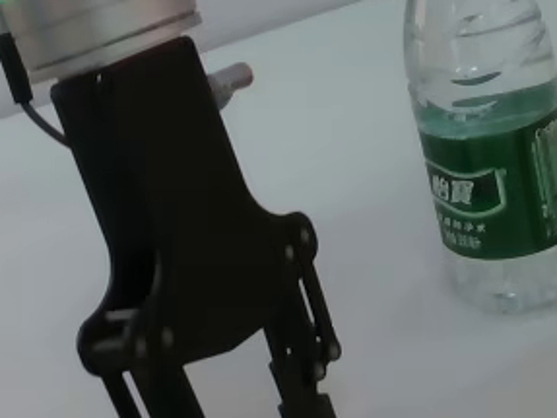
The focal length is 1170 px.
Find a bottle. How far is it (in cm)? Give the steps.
Position in the image: (480, 65)
Edges: (412, 105), (555, 79)
Apparent size = √((555 − 412)² + (105 − 79)²) = 145 px
Physical size ≈ 5.7 cm
Distance from the camera = focal length × physical size ÷ apparent size = 1170 × 5.7 ÷ 145 = 46.0 cm
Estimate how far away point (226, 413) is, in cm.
45.1
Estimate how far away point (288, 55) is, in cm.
91.2
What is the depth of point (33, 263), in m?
0.63
